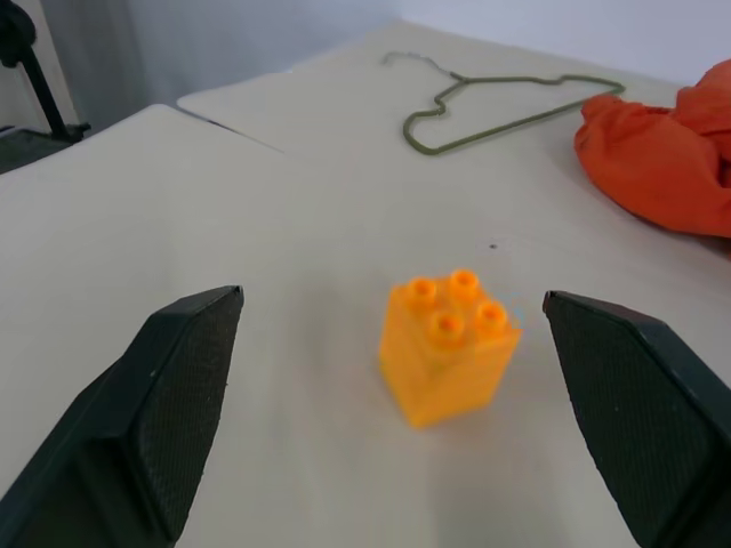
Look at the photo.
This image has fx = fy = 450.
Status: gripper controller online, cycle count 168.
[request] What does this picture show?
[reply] A gripper's two dark jaws are on either side of a toy brick on a pale tabletop, with a clothes hanger and a bunched-up piece of fabric further back.
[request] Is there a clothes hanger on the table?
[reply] Yes, there is one
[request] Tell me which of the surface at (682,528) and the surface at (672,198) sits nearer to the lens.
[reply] The surface at (682,528).
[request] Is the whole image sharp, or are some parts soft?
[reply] Some parts look soft and slightly blurry
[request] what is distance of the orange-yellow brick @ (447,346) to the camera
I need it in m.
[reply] 0.136 m.
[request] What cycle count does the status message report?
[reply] The reported cycle count is 168.
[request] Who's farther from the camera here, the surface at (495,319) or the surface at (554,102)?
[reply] The surface at (554,102).
